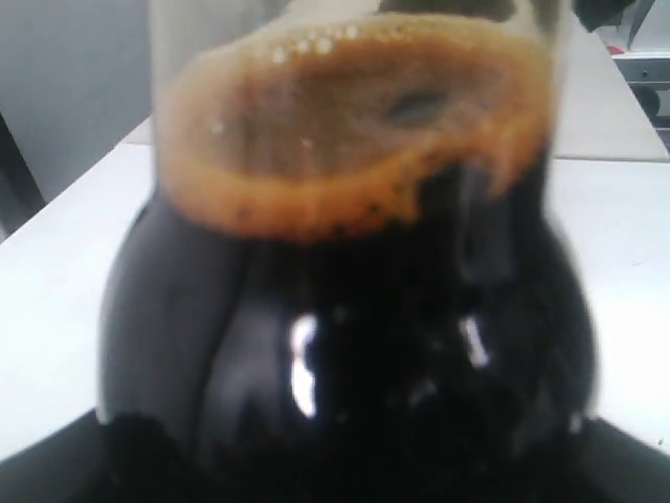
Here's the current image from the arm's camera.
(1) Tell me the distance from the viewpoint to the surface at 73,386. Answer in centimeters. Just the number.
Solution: 37.9
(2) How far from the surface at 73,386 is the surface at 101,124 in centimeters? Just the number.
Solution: 93.1
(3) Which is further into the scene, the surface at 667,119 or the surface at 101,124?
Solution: surface at 667,119
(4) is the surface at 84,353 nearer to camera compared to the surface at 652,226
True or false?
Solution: true
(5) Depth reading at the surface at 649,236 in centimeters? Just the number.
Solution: 46.3
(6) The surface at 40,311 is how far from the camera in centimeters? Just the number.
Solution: 44.8
